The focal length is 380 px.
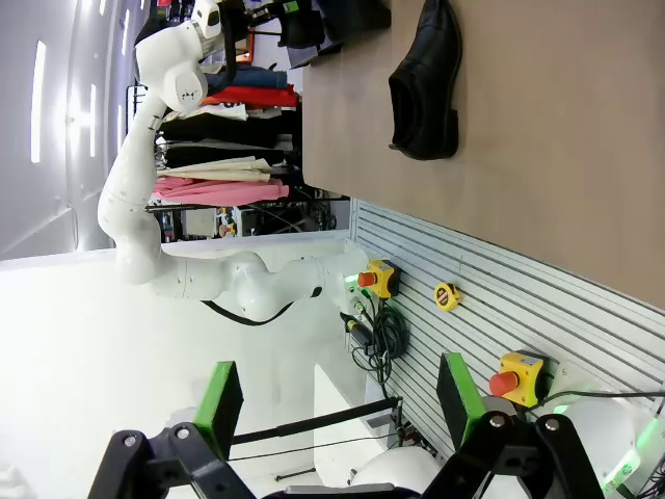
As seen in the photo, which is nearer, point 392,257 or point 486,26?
point 486,26

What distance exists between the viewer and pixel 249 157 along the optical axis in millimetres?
1996

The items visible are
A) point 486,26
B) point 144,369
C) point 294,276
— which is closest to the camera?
point 486,26

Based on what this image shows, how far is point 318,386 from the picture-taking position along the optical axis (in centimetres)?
141.3

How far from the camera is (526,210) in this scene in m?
0.439

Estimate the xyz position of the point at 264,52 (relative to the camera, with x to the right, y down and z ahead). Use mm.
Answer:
(-1033, -3041, 4979)

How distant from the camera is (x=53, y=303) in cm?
104.3

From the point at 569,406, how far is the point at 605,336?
0.125 m

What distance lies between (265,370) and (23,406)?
1044mm

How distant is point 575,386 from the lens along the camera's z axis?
50.0 centimetres

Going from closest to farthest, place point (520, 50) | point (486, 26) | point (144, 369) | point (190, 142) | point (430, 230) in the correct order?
point (520, 50) < point (486, 26) < point (430, 230) < point (144, 369) < point (190, 142)

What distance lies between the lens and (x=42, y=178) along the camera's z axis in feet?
11.344

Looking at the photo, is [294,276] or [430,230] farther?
[294,276]

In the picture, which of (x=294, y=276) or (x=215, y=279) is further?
(x=294, y=276)

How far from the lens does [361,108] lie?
0.796m

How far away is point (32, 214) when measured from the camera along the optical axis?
330.9cm

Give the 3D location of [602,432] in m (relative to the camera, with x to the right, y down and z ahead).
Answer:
(0.409, 0.267, 0.426)

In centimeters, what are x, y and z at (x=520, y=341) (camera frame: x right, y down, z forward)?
(34.0, 15.3, 62.1)

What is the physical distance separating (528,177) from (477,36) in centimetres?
22.3

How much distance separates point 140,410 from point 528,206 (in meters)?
1.438

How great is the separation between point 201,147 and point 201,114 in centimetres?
18.9

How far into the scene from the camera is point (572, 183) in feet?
1.207

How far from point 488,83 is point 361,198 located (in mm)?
428
